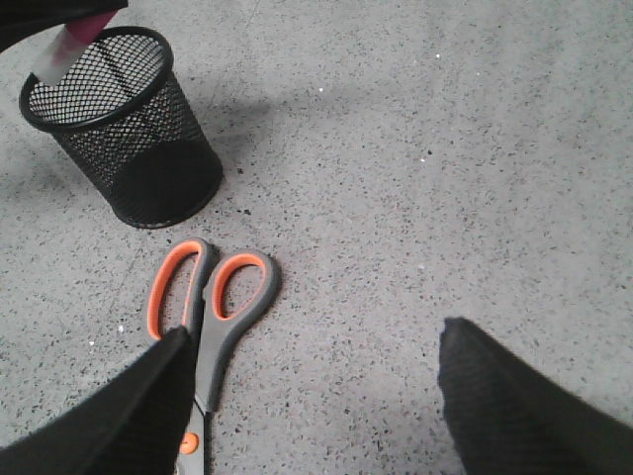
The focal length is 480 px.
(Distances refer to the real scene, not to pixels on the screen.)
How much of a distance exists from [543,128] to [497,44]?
9.9cm

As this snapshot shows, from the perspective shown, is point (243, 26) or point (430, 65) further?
point (243, 26)

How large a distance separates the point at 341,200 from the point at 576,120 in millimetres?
163

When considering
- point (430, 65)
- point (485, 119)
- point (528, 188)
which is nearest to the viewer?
point (528, 188)

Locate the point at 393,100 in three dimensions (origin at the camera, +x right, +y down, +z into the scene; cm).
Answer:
(5.5, -9.5, 36.4)

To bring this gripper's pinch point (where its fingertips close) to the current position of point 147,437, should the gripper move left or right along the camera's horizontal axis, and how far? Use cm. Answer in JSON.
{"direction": "left", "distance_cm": 3.0}

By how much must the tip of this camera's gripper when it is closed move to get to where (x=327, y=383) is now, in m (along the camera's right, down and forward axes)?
(0.003, 0.048, 0.130)

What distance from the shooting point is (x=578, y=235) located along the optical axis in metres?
0.27

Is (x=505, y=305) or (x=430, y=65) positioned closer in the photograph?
(x=505, y=305)

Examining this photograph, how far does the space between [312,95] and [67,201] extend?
0.654 feet

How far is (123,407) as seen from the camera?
0.258 feet

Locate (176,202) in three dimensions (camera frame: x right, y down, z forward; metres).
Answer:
(-0.094, -0.016, 0.317)

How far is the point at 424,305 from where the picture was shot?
0.863 ft

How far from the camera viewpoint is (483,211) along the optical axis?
0.958 ft

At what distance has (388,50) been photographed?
40.0cm

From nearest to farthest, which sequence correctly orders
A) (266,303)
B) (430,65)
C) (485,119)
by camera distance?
(266,303) < (485,119) < (430,65)

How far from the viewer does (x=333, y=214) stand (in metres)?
0.31

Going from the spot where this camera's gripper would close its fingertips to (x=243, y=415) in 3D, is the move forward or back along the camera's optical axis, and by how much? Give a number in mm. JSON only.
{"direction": "forward", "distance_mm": 129}

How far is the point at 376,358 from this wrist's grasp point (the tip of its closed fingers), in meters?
0.14

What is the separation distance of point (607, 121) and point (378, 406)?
0.23 meters

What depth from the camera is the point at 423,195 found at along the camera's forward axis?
30.7 cm

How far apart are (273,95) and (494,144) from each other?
17.6 centimetres

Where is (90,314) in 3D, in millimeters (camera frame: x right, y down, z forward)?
(-139, 53, 296)

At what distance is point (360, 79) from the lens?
38.5 cm

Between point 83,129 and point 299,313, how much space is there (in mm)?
149

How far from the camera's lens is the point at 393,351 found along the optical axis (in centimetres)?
25.1
